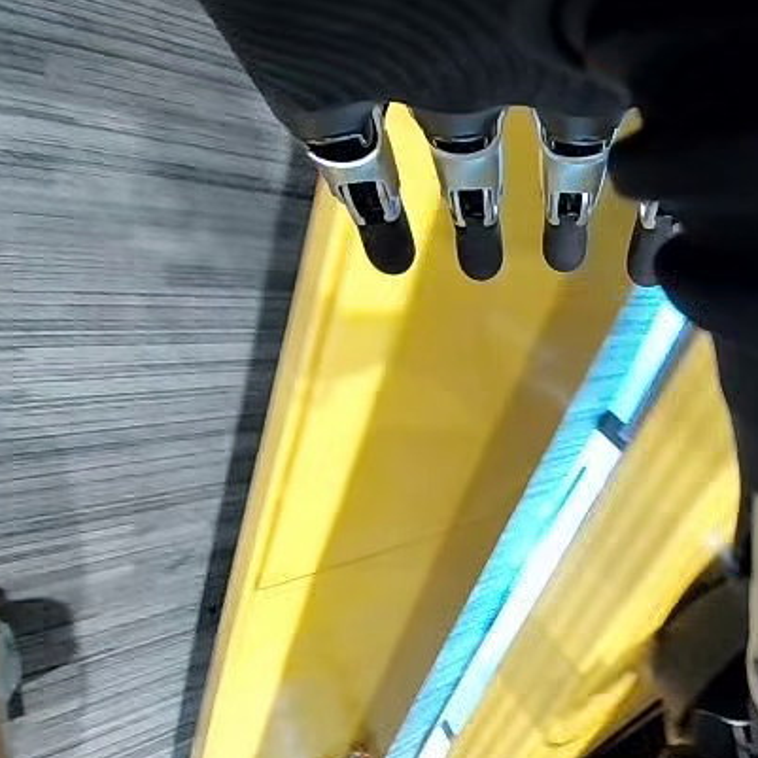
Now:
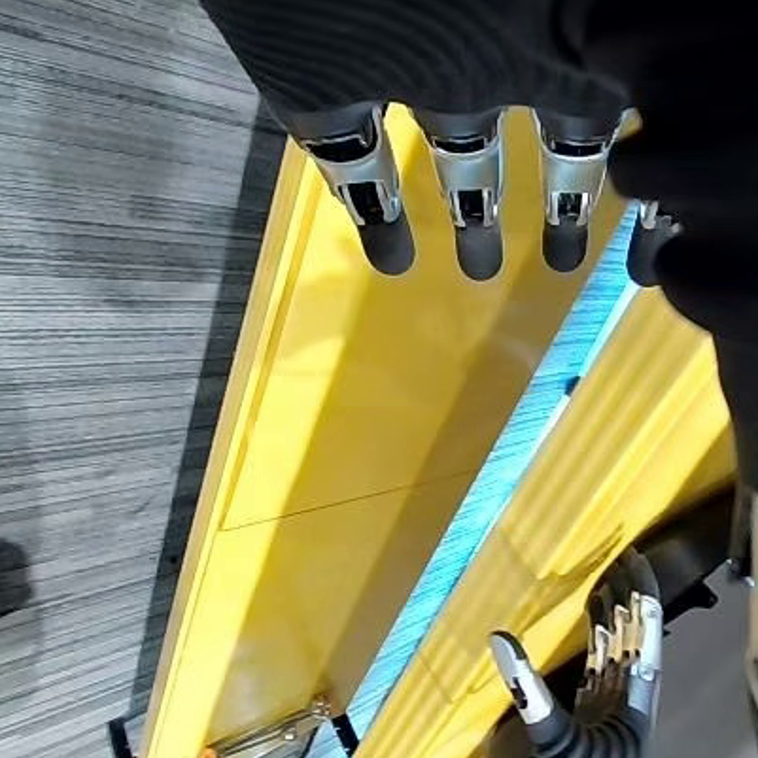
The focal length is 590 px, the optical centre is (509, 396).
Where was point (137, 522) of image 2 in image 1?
[176, 576]
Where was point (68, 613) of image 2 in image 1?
[112, 666]
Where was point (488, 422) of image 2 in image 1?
[520, 465]
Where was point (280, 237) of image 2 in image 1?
[309, 304]
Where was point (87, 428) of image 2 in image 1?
[128, 487]
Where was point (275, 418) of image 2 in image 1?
[308, 477]
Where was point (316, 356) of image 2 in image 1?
[347, 415]
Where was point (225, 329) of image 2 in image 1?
[260, 386]
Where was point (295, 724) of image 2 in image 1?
out of view
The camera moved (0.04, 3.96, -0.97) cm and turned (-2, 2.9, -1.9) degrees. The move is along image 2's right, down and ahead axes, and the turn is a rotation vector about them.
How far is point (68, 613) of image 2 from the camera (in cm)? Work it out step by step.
Same point in image 1: (112, 666)
Lens distortion: small
Without the rotation = (112, 666) rotated by (2, -2.9, 1.9) degrees = (65, 637)
Parallax in y = 637 - 613 = 24 px
Pixels from centre = 637 - 396 = 241 px
Depth = (focal length * move down - pixels from centre * move ahead) / parallax = (590 * 3.96 - 241 * (-0.97)) / 24 = (2336.4 - (-233.77)) / 24 = 2570.17 / 24 = 107.1 cm
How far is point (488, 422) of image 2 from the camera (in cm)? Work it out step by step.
Same point in image 1: (520, 465)
Lens distortion: small
Without the rotation = (520, 465) rotated by (2, -2.9, 1.9) degrees = (488, 444)
Parallax in y = 444 - 422 = 22 px
Pixels from centre = 444 - 396 = 48 px
Depth = (focal length * move down - pixels from centre * move ahead) / parallax = (590 * 3.96 - 48 * (-0.97)) / 22 = (2336.4 - (-46.56)) / 22 = 2382.96 / 22 = 108.3 cm
